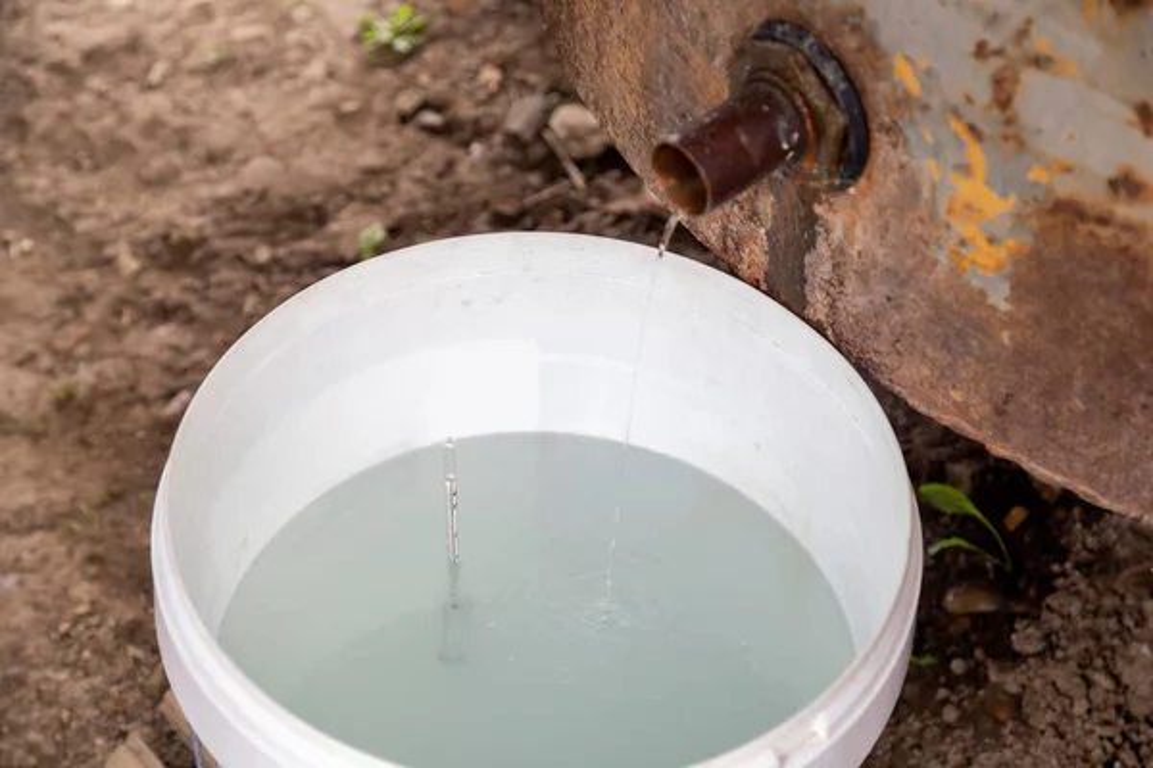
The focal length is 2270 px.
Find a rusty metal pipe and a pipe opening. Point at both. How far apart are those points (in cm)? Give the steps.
Rusty metal pipe: at (731, 148), depth: about 86.2 cm
Pipe opening: at (681, 179), depth: about 89.6 cm
Offset across the image: about 1.9 cm
Depth offset = 89.6 - 86.2 = 3.4 cm
Straight-line distance = sqrt(offset across the image^2 + depth offset^2) = sqrt(1.9^2 + 3.4^2) = 3.9 cm
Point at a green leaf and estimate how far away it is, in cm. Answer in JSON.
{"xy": [961, 507], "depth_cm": 116.0}
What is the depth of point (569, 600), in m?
1.080
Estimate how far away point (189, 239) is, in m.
1.341
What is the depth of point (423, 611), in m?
1.070
